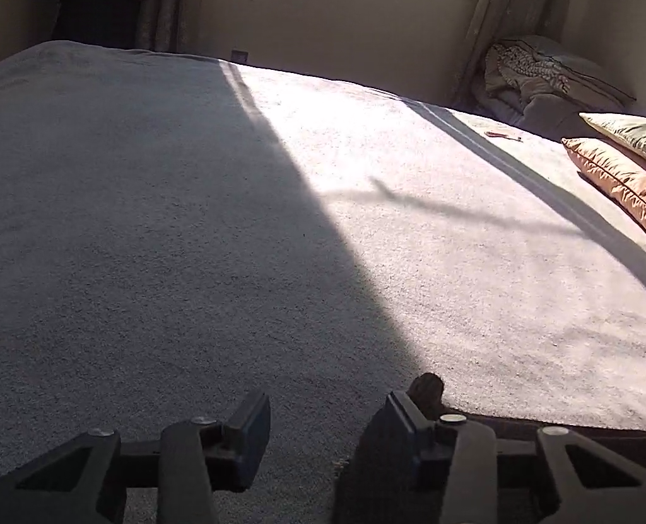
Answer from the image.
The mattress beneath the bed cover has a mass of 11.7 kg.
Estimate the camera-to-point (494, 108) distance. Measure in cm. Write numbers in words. one hundred eighty centimetres
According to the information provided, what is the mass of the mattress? 11.7 kg
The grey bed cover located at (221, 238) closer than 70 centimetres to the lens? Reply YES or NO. YES
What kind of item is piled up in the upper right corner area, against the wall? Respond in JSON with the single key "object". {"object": "folded bedding"}
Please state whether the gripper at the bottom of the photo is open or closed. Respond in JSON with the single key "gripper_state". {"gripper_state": "open"}
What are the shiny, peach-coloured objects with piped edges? Cushions
